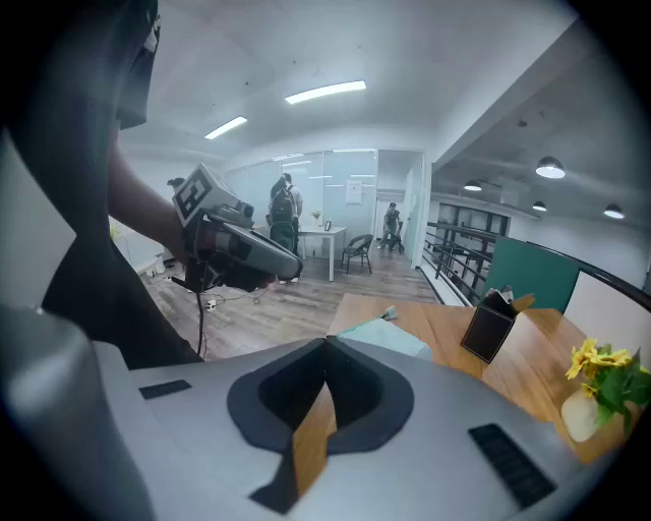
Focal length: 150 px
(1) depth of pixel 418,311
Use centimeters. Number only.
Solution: 41.9
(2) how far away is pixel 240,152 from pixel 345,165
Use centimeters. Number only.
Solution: 280.6
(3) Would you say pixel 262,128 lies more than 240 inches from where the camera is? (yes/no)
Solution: No.
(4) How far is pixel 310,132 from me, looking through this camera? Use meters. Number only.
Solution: 2.699
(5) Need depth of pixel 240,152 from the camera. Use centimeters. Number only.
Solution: 319.5
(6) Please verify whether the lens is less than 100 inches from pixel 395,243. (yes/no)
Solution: No.
